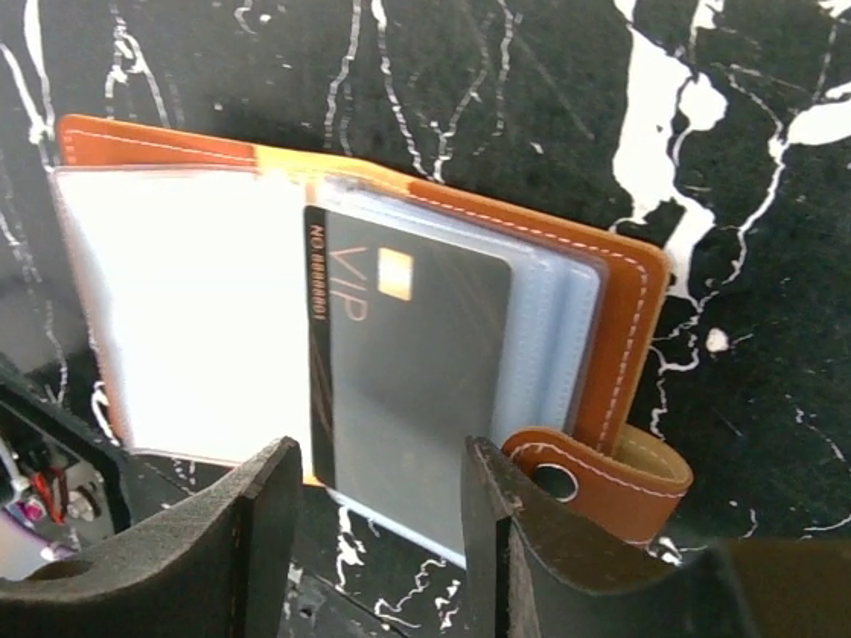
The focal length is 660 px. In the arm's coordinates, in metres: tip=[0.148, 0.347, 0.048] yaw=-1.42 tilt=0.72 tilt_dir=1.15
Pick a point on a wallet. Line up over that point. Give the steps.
Wallet: at (550, 373)
Spot straight below the gripper: (420, 416)
Offset right in the image: about 0.031 m
Offset up in the image: about 0.021 m
Image right, in the arm's axes = (cos(yaw), sin(yaw)) = (cos(-1.42), sin(-1.42)) = (0.150, -0.989)
Image up, in the arm's axes = (-sin(yaw), cos(yaw)) = (0.989, 0.150)
Move = offset right * image right + offset up * image up = 0.031 * (0.150, -0.989) + 0.021 * (0.989, 0.150) = (0.025, -0.028) m
New position = tip + move = (0.148, 0.347) + (0.025, -0.028) = (0.173, 0.319) m
Distance to move = sqrt(0.025^2 + (-0.028)^2) = 0.038 m
Lined up before the move (within 0.02 m)? 0.038 >= 0.02, so no
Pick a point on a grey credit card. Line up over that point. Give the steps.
Grey credit card: at (411, 308)
Spot straight below the gripper: (420, 416)
Offset right in the image: about -0.002 m
Offset up in the image: about 0.028 m
Image right, in the arm's axes = (cos(yaw), sin(yaw)) = (cos(-1.42), sin(-1.42)) = (0.150, -0.989)
Image up, in the arm's axes = (-sin(yaw), cos(yaw)) = (0.989, 0.150)
Move = offset right * image right + offset up * image up = -0.002 * (0.150, -0.989) + 0.028 * (0.989, 0.150) = (0.027, 0.006) m
New position = tip + move = (0.148, 0.347) + (0.027, 0.006) = (0.175, 0.353) m
Distance to move = sqrt(0.027^2 + 0.006^2) = 0.028 m
Lined up before the move (within 0.02 m)? 0.028 >= 0.02, so no
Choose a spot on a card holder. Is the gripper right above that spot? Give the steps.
Card holder: at (621, 468)
Spot straight below the gripper: (420, 416)
Offset right in the image: about 0.051 m
Offset up in the image: about 0.007 m (measured parallel to the ground, though from here the point appears below the landing spot)
Image right, in the arm's axes = (cos(yaw), sin(yaw)) = (cos(-1.42), sin(-1.42)) = (0.150, -0.989)
Image up, in the arm's axes = (-sin(yaw), cos(yaw)) = (0.989, 0.150)
Move = offset right * image right + offset up * image up = 0.051 * (0.150, -0.989) + 0.007 * (0.989, 0.150) = (0.015, -0.049) m
New position = tip + move = (0.148, 0.347) + (0.015, -0.049) = (0.163, 0.298) m
Distance to move = sqrt(0.015^2 + (-0.049)^2) = 0.051 m
Lined up (within 0.02 m)? 0.051 >= 0.02, so no
